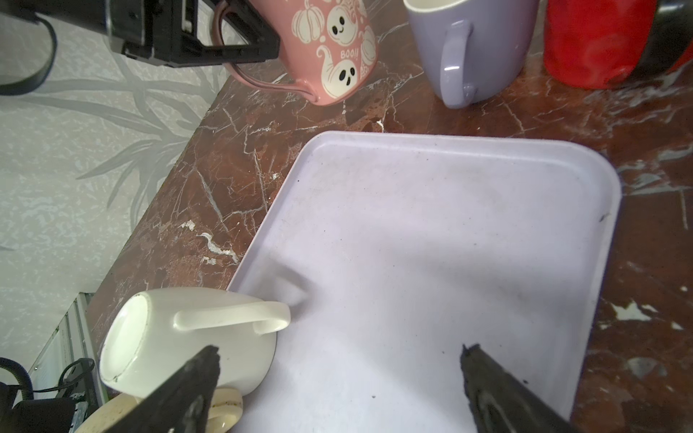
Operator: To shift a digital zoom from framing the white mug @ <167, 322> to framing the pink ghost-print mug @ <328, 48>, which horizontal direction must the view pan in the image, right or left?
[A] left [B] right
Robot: [B] right
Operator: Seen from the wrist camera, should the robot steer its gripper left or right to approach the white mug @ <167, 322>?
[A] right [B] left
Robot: [B] left
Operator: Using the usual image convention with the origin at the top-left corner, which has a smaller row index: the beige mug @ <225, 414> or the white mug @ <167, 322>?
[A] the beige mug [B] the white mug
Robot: [B] the white mug
